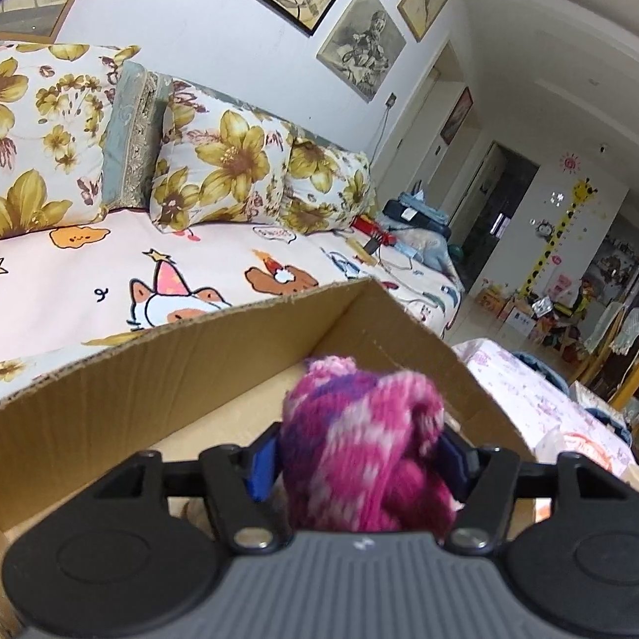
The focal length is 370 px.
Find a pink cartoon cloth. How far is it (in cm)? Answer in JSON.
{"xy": [358, 434], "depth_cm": 10.6}
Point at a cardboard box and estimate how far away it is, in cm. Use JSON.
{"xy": [205, 381], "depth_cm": 18.2}
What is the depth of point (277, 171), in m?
0.987
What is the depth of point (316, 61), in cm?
112.4
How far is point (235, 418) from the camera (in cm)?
23.4
